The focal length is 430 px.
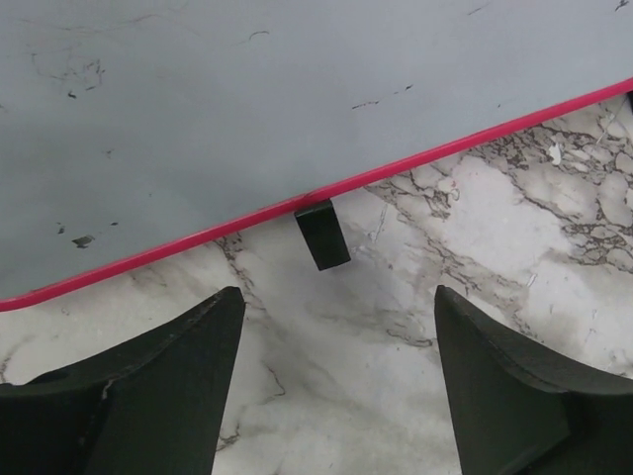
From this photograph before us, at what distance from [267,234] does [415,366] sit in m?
0.086

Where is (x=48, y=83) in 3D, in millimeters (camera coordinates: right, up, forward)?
(-58, 33, 99)

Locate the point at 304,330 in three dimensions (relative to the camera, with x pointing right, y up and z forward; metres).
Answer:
(-0.005, -0.039, 0.182)

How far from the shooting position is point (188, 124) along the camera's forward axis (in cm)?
11.6

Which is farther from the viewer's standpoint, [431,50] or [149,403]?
[431,50]

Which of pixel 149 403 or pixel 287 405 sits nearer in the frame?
pixel 149 403

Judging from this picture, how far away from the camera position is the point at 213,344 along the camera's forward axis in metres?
0.115

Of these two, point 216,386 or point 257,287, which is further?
point 257,287

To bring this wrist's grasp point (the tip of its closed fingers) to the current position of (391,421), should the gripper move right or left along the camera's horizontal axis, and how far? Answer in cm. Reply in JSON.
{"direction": "right", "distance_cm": 2.5}

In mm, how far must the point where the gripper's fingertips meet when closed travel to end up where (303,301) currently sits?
36

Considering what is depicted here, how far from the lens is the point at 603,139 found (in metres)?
0.182

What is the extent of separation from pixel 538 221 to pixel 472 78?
0.278 ft

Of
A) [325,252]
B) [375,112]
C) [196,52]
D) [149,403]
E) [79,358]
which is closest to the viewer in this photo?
[149,403]

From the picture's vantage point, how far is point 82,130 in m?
0.109

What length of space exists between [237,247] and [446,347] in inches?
3.74

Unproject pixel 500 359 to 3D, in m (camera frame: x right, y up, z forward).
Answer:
(0.036, -0.024, 0.081)

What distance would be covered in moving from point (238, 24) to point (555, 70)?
0.105 m

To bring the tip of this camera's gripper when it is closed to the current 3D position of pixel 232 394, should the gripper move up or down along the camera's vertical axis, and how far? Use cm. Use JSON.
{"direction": "down", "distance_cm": 4.5}

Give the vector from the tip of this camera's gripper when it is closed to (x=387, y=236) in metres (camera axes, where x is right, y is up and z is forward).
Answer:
(0.023, 0.021, 0.033)

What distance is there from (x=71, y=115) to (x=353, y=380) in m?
0.139

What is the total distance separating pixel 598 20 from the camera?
12.6cm

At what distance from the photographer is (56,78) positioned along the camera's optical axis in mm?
99

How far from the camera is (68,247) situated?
137 millimetres

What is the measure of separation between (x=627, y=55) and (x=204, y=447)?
7.22 inches

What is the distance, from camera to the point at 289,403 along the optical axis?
18.3cm

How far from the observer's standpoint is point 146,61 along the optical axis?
10.1 cm

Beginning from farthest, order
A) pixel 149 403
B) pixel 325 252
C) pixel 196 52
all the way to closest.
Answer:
1. pixel 325 252
2. pixel 196 52
3. pixel 149 403
